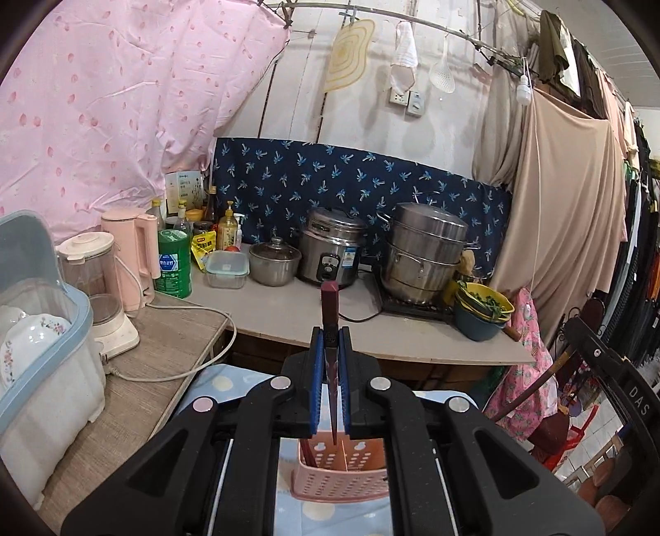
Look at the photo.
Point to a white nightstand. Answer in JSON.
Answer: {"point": null}
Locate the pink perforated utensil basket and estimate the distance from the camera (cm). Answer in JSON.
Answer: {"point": [345, 474], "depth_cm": 22.9}
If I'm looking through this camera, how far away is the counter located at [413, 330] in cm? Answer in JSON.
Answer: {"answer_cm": 77.5}
